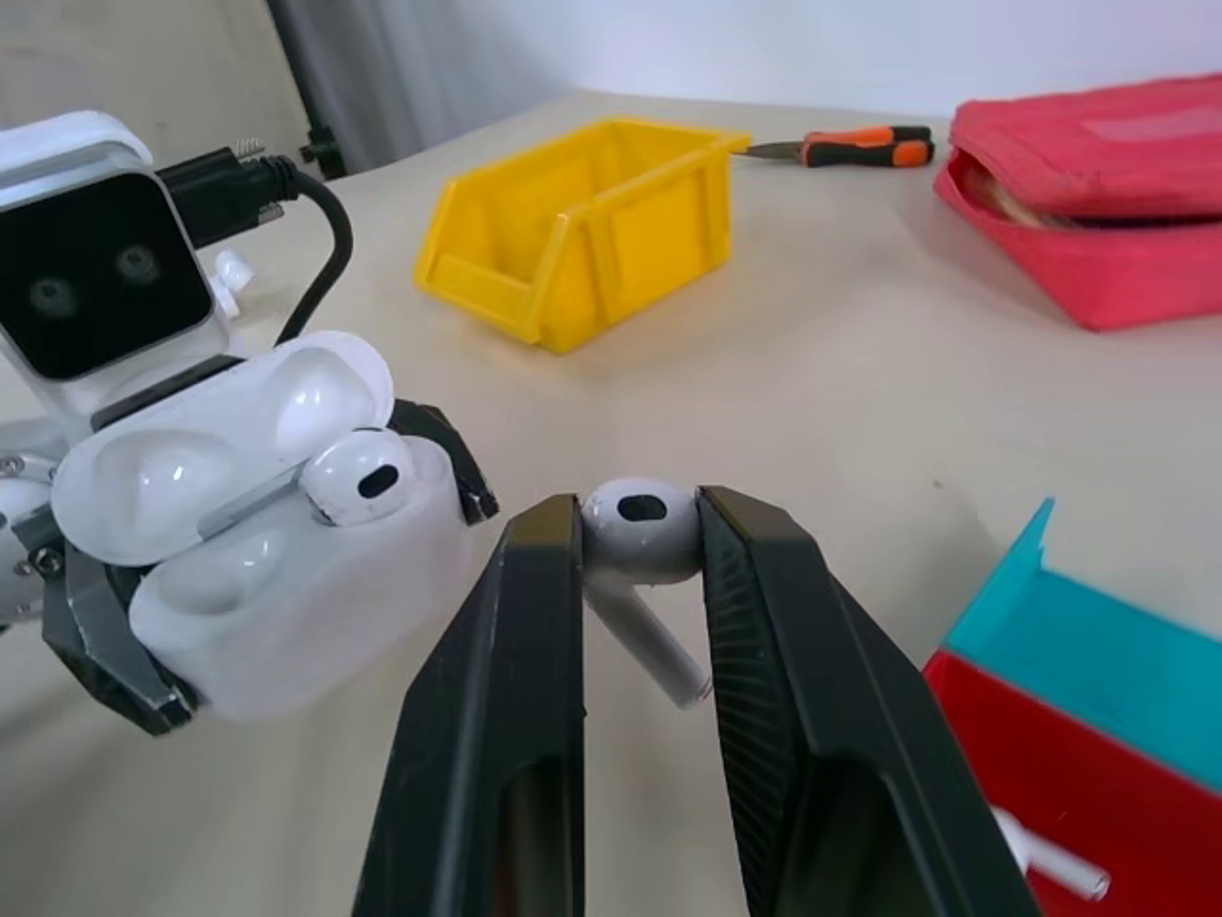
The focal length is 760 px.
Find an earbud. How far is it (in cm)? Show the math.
Position in the image: (358, 478)
Endpoints: (318, 509), (407, 447)
Apparent size = √((407 − 318)² + (509 − 447)²) = 108 px
Physical size ≈ 1.7 cm
Depth = focal length × physical size ÷ apparent size = 760 × 1.7 ÷ 108 = 12.0 cm
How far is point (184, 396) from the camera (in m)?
0.12
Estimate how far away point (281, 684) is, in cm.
11.7
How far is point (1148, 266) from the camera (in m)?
0.34
